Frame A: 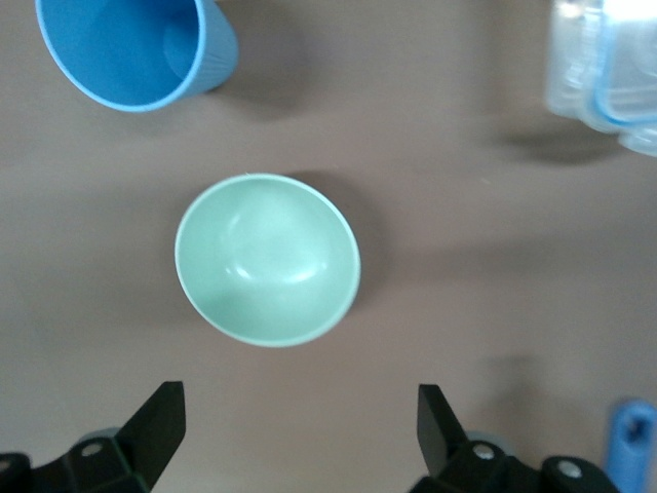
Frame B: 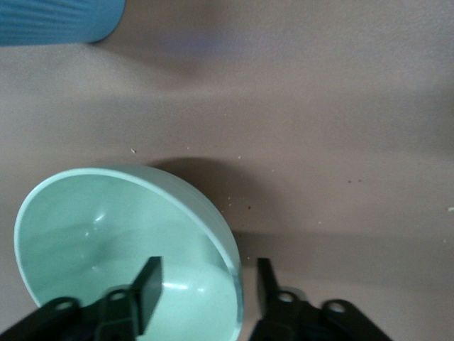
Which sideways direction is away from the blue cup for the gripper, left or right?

Right

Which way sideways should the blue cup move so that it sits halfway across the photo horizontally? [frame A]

Right

